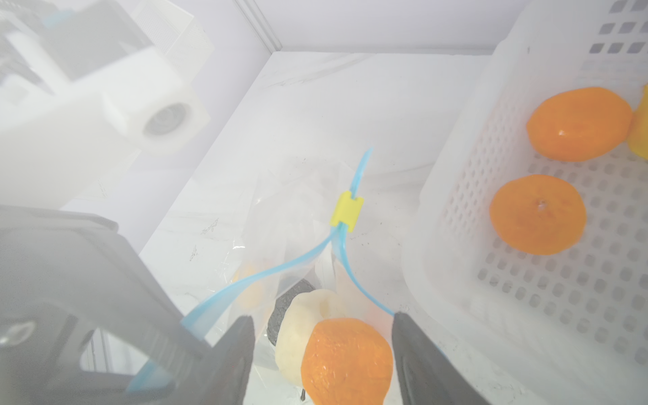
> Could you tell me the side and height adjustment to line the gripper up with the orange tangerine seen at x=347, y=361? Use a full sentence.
To face the orange tangerine seen at x=347, y=361 head-on, the hand should translate 1.9 cm to the right and 7.0 cm down.
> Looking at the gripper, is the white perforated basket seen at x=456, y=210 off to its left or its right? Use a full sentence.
Horizontally, the white perforated basket seen at x=456, y=210 is offset from the gripper to the right.
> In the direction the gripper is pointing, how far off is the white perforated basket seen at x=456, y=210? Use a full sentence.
Ignoring sideways offset, the white perforated basket seen at x=456, y=210 is ahead of the fingertips along the gripper's pointing direction by 9.2 cm.
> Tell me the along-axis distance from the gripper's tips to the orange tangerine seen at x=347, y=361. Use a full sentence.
The remaining forward travel before the fingers are even with the orange tangerine seen at x=347, y=361 is 2.5 cm.
